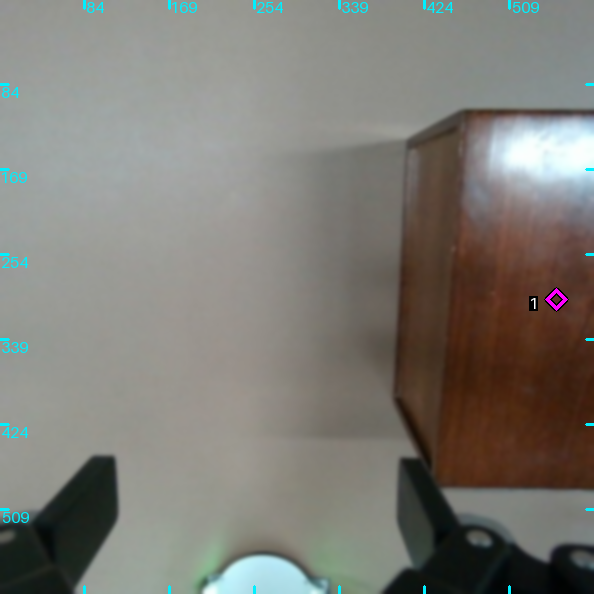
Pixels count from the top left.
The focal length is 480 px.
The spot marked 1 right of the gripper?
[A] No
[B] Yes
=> [B]
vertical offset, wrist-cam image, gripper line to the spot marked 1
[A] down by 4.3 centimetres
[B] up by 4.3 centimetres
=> [B]
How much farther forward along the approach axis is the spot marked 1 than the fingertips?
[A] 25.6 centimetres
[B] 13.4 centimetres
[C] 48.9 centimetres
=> [A]
